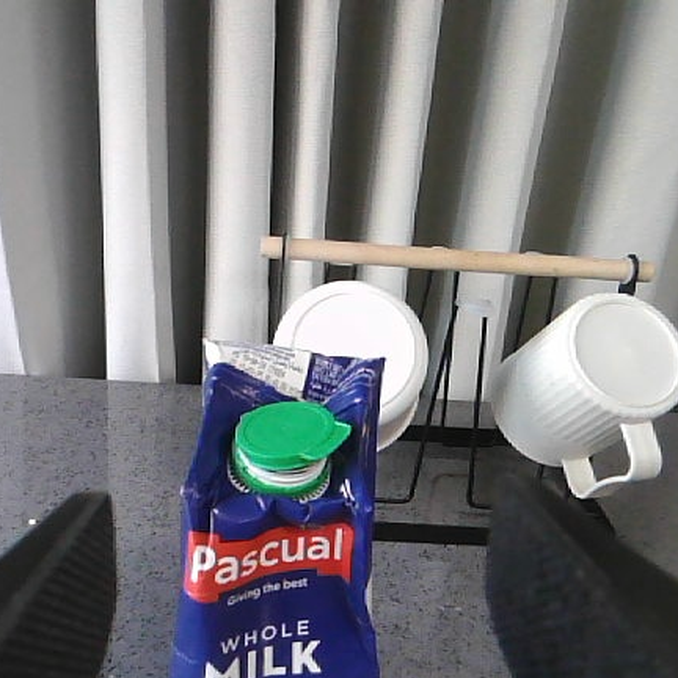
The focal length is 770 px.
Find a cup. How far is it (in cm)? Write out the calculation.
Location: (605, 369)
Endpoints: (546, 328), (660, 468)
Size in pixels = √((660 - 546)² + (468 - 328)²) = 181 px
Real size ≈ 9.6 cm
Distance = focal length · real size / size in pixels = 770 · 9.6 / 181 = 40.8 cm
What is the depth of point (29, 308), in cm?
64.3
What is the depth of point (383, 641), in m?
0.416
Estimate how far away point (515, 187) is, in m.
0.597
